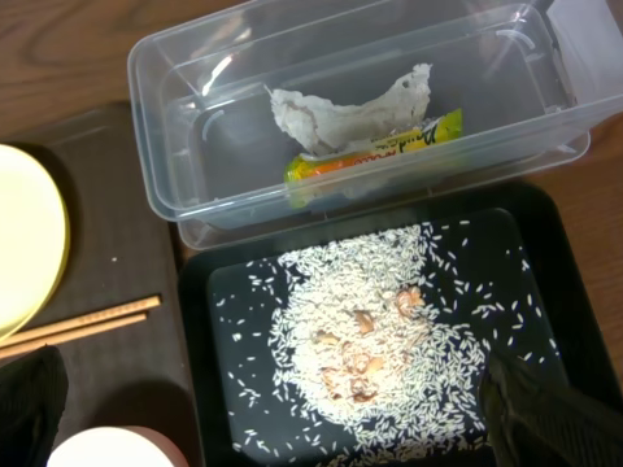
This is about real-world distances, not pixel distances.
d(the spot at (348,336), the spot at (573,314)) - 5.9 inches
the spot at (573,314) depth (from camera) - 11.8 inches
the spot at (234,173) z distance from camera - 13.9 inches
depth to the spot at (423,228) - 13.3 inches
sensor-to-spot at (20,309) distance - 13.6 inches
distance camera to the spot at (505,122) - 13.7 inches
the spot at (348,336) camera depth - 12.9 inches
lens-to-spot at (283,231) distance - 12.8 inches
